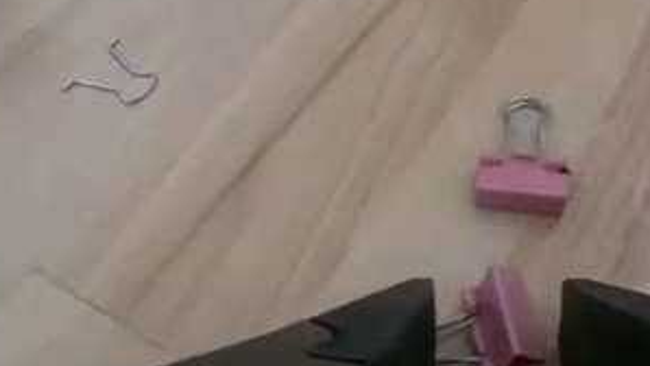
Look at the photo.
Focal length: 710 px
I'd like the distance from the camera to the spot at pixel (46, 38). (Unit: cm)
~13.7 cm.
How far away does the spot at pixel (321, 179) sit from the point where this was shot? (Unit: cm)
~11.2 cm.
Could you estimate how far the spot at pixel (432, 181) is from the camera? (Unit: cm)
~10.8 cm.
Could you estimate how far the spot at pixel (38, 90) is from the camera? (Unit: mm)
~131 mm.
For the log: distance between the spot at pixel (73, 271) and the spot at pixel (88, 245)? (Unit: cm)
~0.4 cm.
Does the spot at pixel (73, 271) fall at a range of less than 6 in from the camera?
Yes.
